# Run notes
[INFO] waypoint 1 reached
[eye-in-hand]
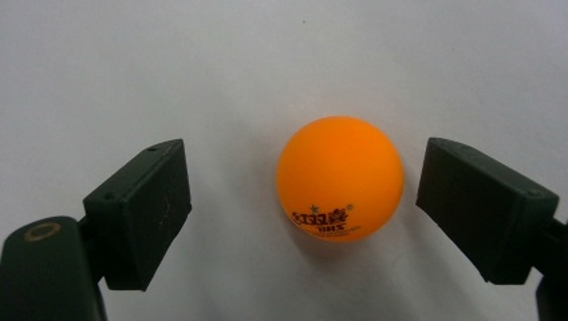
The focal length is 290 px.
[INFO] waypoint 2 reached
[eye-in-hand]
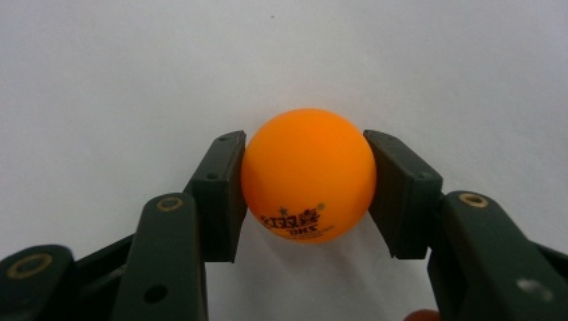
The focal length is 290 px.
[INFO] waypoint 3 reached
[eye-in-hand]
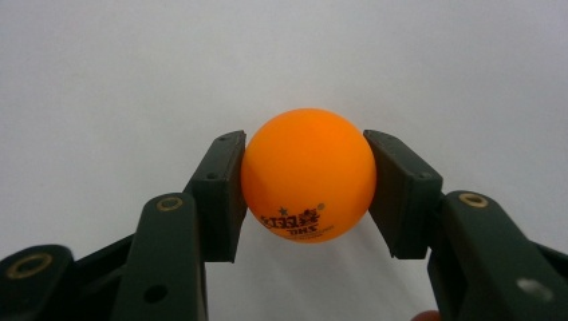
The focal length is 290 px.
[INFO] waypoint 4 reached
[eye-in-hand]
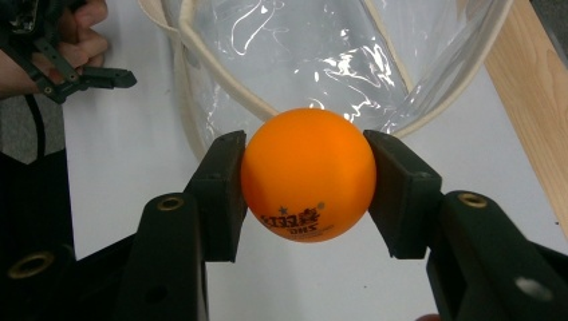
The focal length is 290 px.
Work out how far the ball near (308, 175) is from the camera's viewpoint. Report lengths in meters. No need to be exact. 0.08
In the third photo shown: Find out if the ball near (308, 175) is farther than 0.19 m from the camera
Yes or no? No
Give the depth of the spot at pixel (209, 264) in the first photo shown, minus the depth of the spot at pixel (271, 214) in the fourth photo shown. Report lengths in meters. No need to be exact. 0.03
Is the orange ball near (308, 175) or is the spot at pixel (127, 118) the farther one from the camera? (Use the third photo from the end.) spot at pixel (127, 118)
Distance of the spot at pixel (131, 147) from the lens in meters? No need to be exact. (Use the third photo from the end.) 0.11
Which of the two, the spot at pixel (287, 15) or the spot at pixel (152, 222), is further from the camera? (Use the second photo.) spot at pixel (287, 15)
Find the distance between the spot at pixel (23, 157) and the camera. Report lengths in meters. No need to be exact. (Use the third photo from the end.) 0.12
